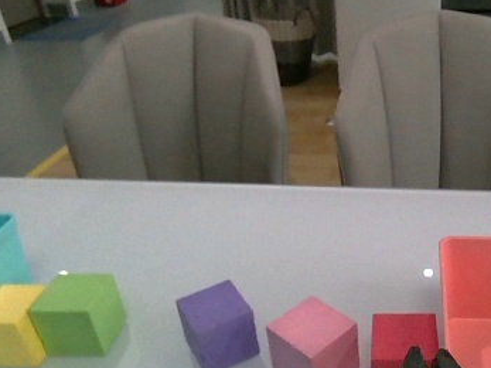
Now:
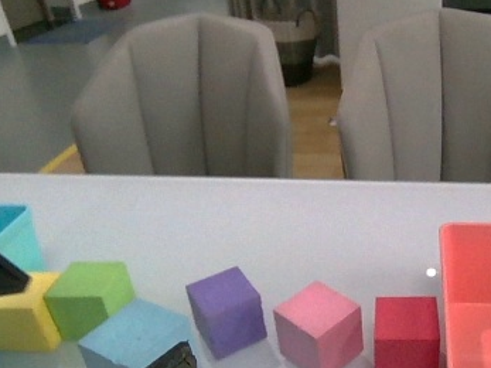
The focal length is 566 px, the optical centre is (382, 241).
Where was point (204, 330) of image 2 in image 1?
[194, 346]
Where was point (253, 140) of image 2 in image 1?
[249, 144]
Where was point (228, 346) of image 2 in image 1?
[219, 362]
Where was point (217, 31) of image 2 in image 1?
[212, 32]
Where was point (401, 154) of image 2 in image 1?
[399, 159]
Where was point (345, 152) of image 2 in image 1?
[342, 156]
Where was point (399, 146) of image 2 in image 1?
[397, 151]
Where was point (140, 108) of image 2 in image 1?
[133, 110]
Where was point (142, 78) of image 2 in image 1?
[135, 80]
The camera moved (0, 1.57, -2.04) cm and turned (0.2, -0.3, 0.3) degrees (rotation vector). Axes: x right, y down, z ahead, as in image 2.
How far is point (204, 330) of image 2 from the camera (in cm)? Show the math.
Match in image 1: (194, 346)
Lens distortion: small
Corrected for the turn = (194, 346) rotated by (-0.2, 0.3, -0.3) degrees = (198, 349)
Shift in y = 349 - 330 = 19 px
Pixels from centre = 349 - 241 = 108 px
Depth = (focal length * move down - pixels from centre * move ahead) / shift = (566 * 1.57 - 108 * (-2.04)) / 19 = (888.62 - (-220.32)) / 19 = 1108.94 / 19 = 58.4 cm
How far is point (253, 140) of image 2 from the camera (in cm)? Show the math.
Match in image 1: (249, 144)
Lens distortion: small
Corrected for the turn = (249, 144) rotated by (-0.2, 0.3, -0.3) degrees = (252, 147)
Shift in y = 147 - 140 = 7 px, too small to triangulate
Depth by eye ≈ 109.1 cm
